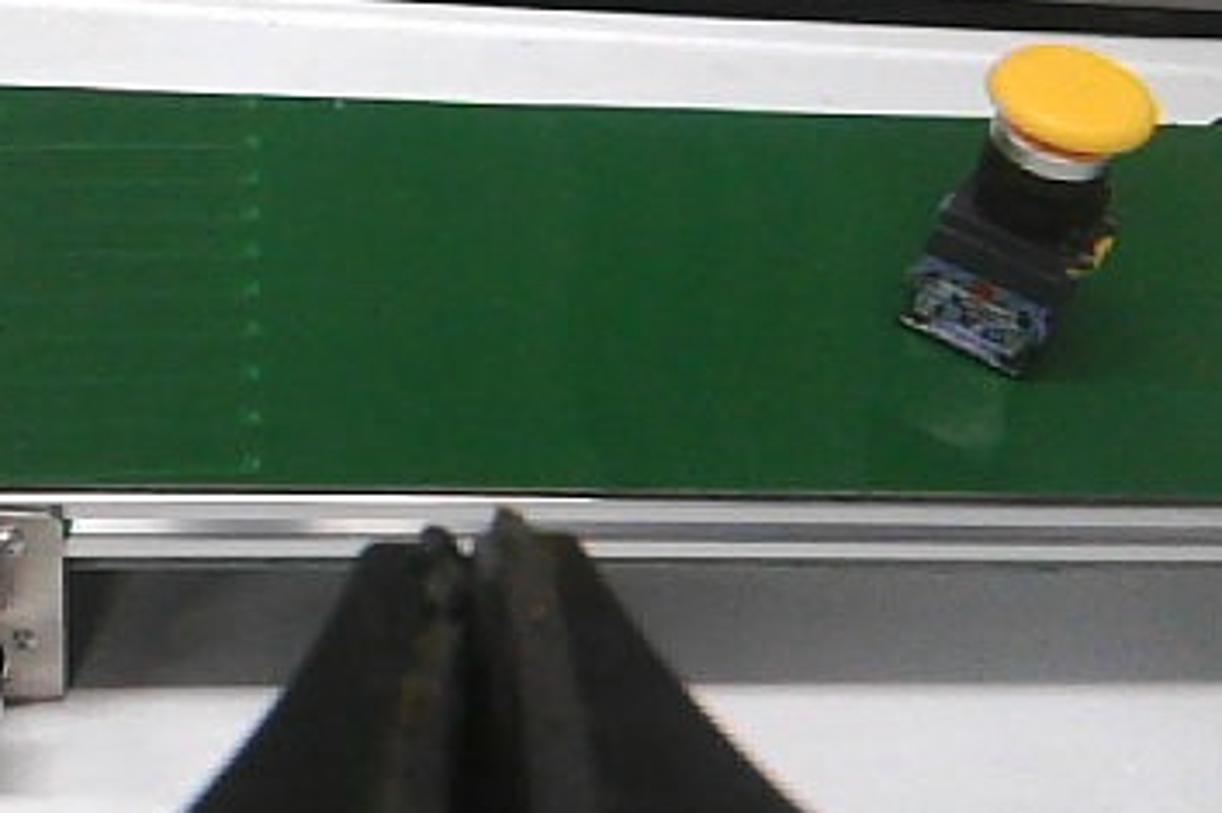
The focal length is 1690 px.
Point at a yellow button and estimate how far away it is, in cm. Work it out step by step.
Position in the image: (1074, 102)
Edge pixels: (990, 73), (1151, 127)
Span in the image = sqrt((1151 - 990)^2 + (127 - 73)^2) = 170 px
Actual span: about 3.7 cm
Distance = focal length * actual span / span in the image = 1690 * 3.7 / 170 = 36.8 cm
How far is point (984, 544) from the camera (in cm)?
40.0
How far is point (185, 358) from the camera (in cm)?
39.9
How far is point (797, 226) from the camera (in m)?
0.460
